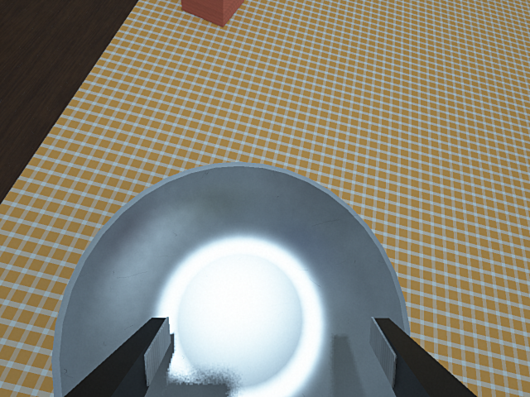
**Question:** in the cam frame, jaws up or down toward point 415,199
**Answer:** Up

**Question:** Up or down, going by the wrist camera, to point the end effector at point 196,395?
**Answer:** Down

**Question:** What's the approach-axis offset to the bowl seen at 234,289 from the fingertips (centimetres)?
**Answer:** Roughly 4.8 centimetres

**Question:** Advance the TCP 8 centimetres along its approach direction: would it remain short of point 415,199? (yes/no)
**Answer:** Yes

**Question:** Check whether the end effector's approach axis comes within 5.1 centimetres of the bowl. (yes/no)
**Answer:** Yes

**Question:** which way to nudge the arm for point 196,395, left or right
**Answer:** Left

